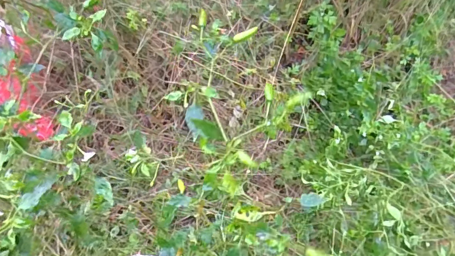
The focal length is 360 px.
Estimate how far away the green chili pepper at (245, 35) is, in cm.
45.0
